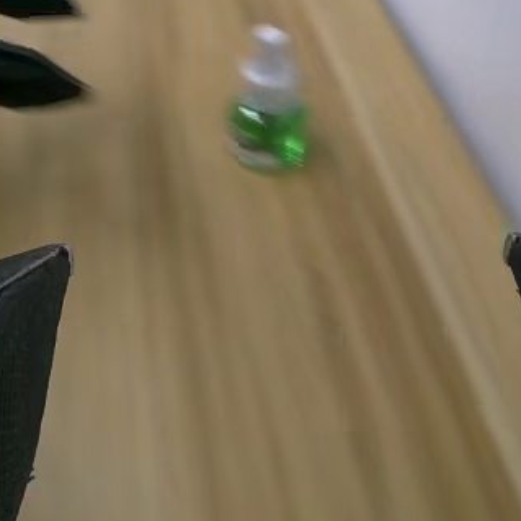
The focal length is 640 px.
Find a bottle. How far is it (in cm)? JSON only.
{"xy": [268, 115], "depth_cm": 32.9}
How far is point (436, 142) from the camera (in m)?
0.352
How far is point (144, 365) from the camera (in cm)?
27.2
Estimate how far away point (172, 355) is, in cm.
27.4
